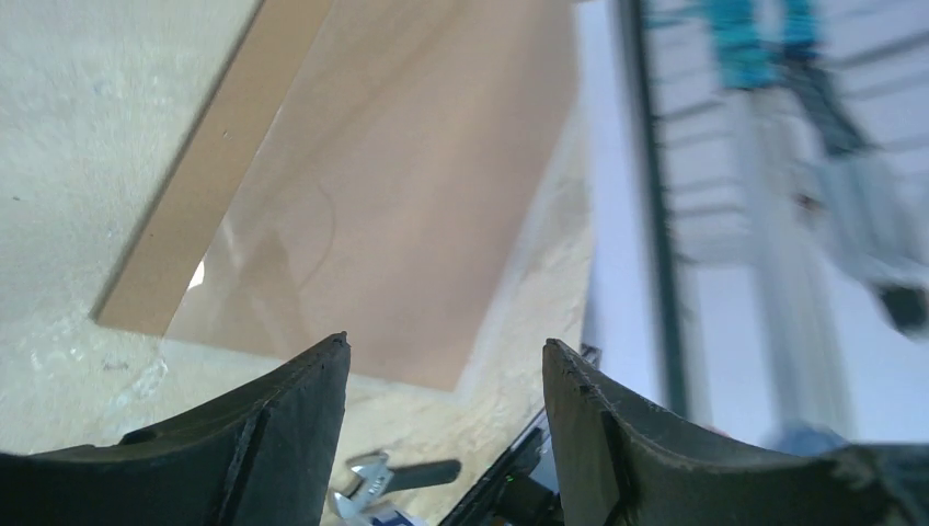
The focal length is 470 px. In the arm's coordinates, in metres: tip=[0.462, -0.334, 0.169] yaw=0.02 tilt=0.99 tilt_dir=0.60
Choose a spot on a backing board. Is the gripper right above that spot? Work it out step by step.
Backing board: pixel (382, 187)
Spot straight below the gripper: (216, 247)
Gap right in the image ≈ 0.111 m
Gap up in the image ≈ 0.013 m
Image right, in the arm's axes = (cos(yaw), sin(yaw)) = (cos(0.02), sin(0.02)) = (1.000, 0.020)
Image up, in the arm's axes = (-sin(yaw), cos(yaw)) = (-0.020, 1.000)
Move = gap right × image right + gap up × image up = 0.111 × (1.000, 0.020) + 0.013 × (-0.020, 1.000) = (0.111, 0.015) m
Target = tip + move = (0.462, -0.334) + (0.111, 0.015) = (0.573, -0.319) m
Length of the move = √(0.111² + 0.015²) = 0.112 m
Lined up (within 0.02 m)? 0.112 ≥ 0.02, so no
